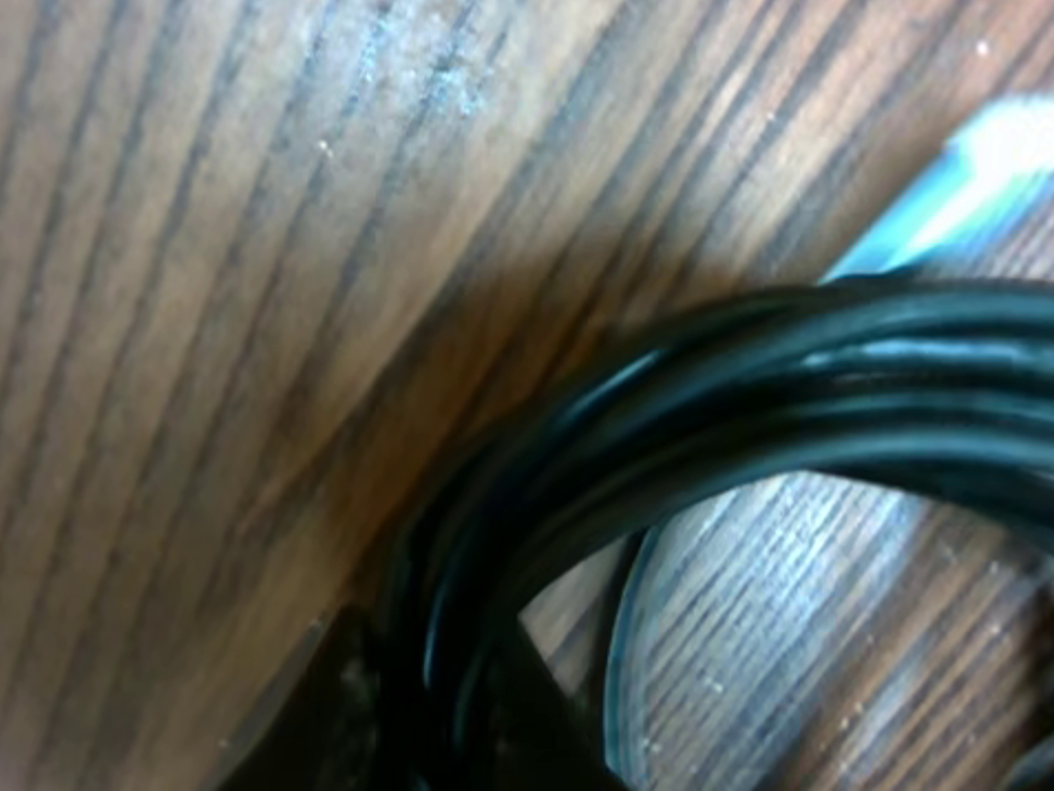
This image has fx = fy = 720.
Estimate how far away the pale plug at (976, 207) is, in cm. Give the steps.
Actual size ≈ 1.2 cm
Opposite edges: (932, 163), (1003, 234)
Size in pixels = √((1003 - 932)² + (234 - 163)²) = 100 px
Depth = focal length · actual size / size in pixels = 720 · 1.2 / 100 = 8.6 cm
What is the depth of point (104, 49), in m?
0.08
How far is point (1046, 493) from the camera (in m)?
0.09
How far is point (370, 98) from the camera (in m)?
0.08
